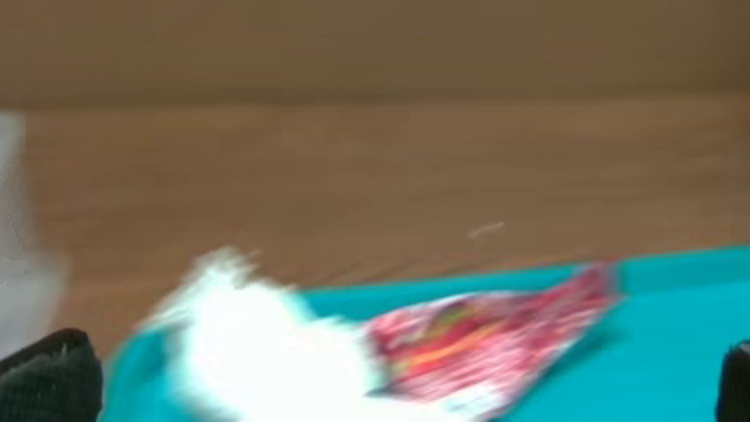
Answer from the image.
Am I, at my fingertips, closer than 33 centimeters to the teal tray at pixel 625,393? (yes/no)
yes

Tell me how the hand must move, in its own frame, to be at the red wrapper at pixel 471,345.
right: 3.0 centimeters; down: 16.3 centimeters; forward: 17.4 centimeters

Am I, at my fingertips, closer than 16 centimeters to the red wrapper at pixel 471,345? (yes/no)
no

